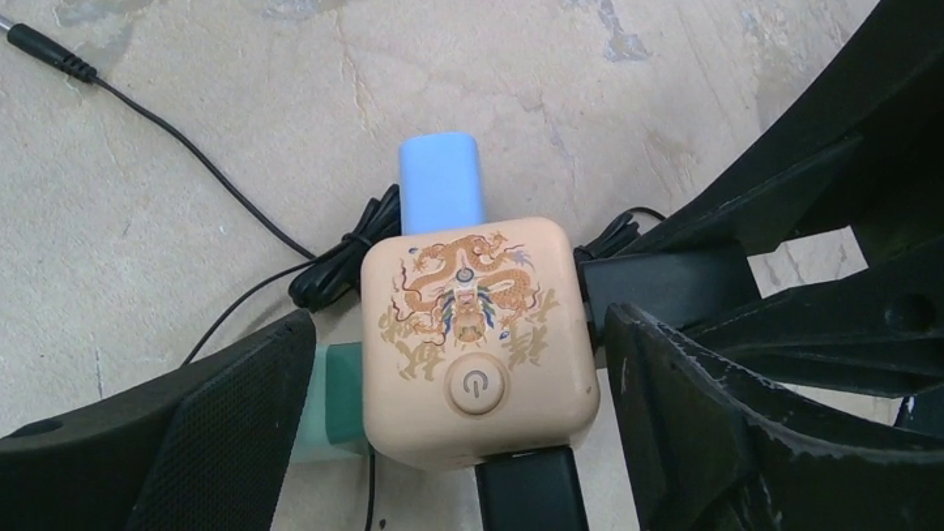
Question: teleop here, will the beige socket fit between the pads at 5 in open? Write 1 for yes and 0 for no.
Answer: 1

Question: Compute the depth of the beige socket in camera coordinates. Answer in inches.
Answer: 5.1

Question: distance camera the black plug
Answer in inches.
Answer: 7.4

